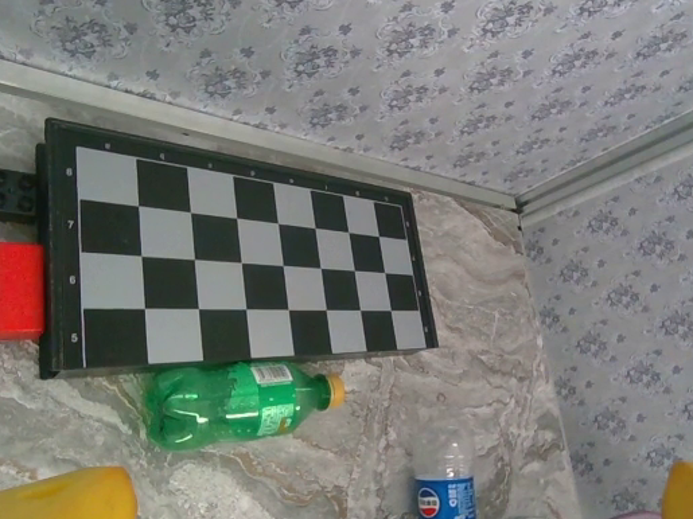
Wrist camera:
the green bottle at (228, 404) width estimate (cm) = 6
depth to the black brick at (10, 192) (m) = 0.36
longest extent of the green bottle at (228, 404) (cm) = 16
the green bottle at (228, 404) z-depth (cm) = 38
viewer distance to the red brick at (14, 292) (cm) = 33
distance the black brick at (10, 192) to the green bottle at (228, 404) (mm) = 209
